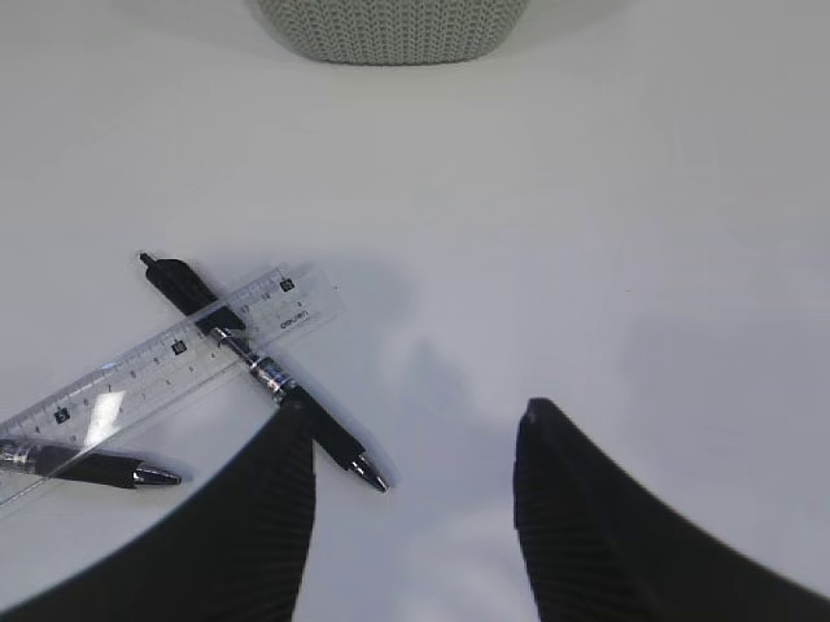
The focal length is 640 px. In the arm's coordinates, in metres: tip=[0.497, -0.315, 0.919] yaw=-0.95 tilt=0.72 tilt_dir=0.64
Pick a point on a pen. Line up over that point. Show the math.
Pen: at (21, 456)
Where the gripper would land: (412, 449)
Offset right in the image ≈ -0.148 m
Offset up in the image ≈ 0.000 m
Image right, in the arm's axes = (cos(yaw), sin(yaw)) = (cos(-0.95), sin(-0.95)) = (0.582, -0.813)
Image up, in the arm's axes = (-sin(yaw), cos(yaw)) = (0.813, 0.582)
Move = offset right · image right + offset up · image up = -0.148 · (0.582, -0.813) + 0.000 · (0.813, 0.582) = (-0.086, 0.120) m
Goal = tip + move = (0.497, -0.315) + (-0.086, 0.120) = (0.411, -0.195) m
Distance to move = √((-0.086)² + 0.120²) = 0.148 m
Lined up to begin with (within 0.02 m)? 0.148 ≥ 0.02, so no
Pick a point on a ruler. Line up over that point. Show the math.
Ruler: at (287, 301)
Where the gripper would land: (412, 449)
Offset right in the image ≈ -0.053 m
Offset up in the image ≈ 0.062 m
Image right, in the arm's axes = (cos(yaw), sin(yaw)) = (cos(-0.95), sin(-0.95)) = (0.582, -0.813)
Image up, in the arm's axes = (-sin(yaw), cos(yaw)) = (0.813, 0.582)
Move = offset right · image right + offset up · image up = -0.053 · (0.582, -0.813) + 0.062 · (0.813, 0.582) = (0.020, 0.079) m
Goal = tip + move = (0.497, -0.315) + (0.020, 0.079) = (0.517, -0.236) m
Distance to move = √(0.020² + 0.079²) = 0.081 m
Lined up to begin with (within 0.02 m)? 0.081 ≥ 0.02, so no
